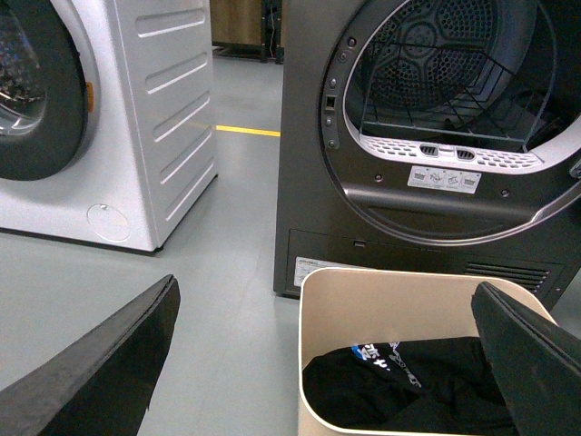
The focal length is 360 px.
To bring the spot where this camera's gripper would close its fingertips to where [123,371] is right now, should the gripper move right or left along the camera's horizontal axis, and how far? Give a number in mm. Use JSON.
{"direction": "left", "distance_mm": 44}

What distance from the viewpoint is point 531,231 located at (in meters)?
0.646

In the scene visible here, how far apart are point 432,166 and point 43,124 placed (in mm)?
769

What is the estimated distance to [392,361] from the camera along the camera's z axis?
2.112 feet

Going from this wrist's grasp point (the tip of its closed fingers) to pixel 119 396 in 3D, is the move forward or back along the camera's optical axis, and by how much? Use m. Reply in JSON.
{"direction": "back", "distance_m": 0.029}

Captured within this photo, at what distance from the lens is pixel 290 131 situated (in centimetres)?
61.6

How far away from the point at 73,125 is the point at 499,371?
83.7 centimetres

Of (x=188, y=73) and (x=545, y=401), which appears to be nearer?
(x=545, y=401)

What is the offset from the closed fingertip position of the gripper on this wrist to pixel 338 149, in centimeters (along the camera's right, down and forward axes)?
(7.3, -14.6, 52.5)

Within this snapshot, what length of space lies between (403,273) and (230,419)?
37.5 centimetres

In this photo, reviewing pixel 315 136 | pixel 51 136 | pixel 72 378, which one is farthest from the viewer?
pixel 51 136

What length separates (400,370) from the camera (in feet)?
2.079

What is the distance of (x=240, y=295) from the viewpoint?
84.9 cm

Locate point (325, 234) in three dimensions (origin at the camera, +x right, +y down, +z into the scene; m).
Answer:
(0.070, 0.023, 0.719)

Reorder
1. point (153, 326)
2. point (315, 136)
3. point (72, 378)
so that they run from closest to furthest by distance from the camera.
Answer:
1. point (72, 378)
2. point (153, 326)
3. point (315, 136)

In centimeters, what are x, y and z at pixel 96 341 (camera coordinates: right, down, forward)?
(-3.9, 2.4, 7.3)

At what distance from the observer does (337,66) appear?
0.548 m

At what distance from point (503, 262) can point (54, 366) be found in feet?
2.536

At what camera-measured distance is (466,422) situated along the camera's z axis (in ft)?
1.810

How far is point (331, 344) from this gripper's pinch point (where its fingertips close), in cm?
61.5

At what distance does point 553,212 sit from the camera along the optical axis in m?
0.624

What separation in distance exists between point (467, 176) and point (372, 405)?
41.7 cm

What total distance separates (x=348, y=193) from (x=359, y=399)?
13.75 inches

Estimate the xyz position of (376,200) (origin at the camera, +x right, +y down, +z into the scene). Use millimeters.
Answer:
(159, -42, 667)

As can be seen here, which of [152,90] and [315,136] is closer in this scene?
[315,136]

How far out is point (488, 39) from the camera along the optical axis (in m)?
0.762

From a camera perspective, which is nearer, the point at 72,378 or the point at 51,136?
the point at 72,378
